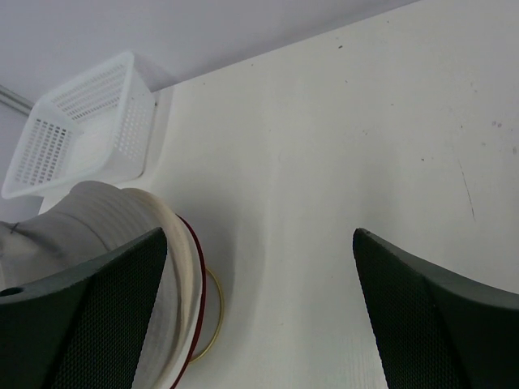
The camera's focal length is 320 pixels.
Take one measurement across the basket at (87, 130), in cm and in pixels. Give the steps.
Actual size ≈ 36.2 cm
Edges: (6, 174), (154, 103)
Size in the image = √((154 - 6)² + (174 - 103)²) = 164 px
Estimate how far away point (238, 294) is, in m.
0.427
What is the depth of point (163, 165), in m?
0.600
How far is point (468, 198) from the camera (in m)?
0.334
